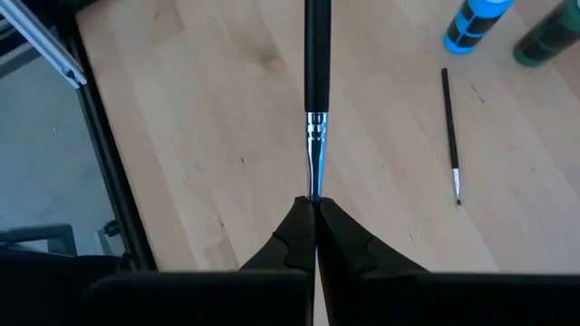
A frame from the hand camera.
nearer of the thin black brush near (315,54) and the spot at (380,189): The thin black brush near (315,54)
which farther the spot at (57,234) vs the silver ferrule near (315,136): The spot at (57,234)
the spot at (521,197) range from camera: 0.278 m
